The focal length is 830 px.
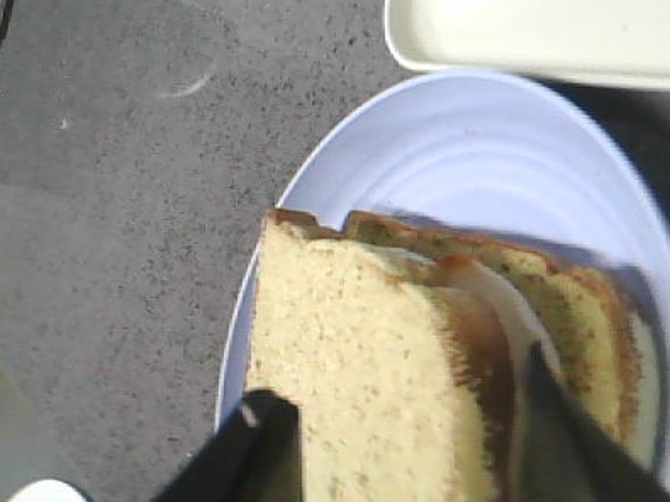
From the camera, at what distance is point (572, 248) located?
23.9cm

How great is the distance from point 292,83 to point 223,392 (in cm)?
15.1

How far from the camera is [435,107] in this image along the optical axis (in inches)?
10.90

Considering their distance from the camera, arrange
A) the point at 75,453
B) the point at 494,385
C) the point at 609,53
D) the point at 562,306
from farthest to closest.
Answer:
the point at 75,453 → the point at 609,53 → the point at 562,306 → the point at 494,385

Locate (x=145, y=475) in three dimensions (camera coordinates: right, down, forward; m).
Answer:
(-0.100, 0.119, 0.457)

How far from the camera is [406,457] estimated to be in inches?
8.32

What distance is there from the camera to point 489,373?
0.202 m

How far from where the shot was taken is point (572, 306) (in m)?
0.221

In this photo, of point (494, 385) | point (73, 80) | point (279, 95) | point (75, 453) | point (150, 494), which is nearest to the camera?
point (494, 385)

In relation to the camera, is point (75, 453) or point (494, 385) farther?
point (75, 453)

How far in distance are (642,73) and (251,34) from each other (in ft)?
0.859

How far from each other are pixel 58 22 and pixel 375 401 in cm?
62.8

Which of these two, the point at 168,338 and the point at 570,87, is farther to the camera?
the point at 168,338

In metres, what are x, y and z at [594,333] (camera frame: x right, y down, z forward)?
(0.067, 0.021, 0.213)

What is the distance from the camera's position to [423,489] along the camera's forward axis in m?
0.206

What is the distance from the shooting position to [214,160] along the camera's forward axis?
459mm

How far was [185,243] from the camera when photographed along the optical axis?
1.542 feet

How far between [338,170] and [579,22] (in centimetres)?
10.5

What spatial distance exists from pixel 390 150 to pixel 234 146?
6.30 inches

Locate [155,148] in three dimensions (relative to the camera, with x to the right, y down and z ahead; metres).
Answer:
(-0.112, -0.064, 0.528)

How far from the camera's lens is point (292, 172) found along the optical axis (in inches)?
15.49

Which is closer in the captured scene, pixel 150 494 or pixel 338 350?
pixel 338 350

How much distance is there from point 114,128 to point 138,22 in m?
0.076
